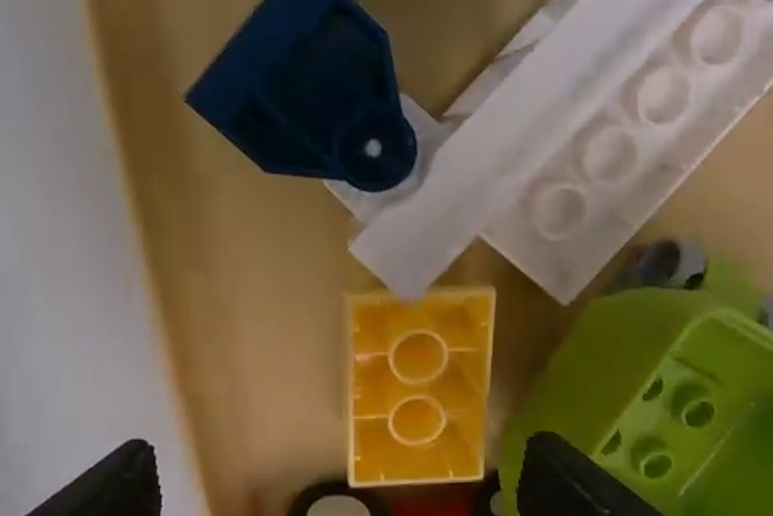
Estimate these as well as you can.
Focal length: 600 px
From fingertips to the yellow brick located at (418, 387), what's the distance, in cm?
It's 4.8 centimeters.

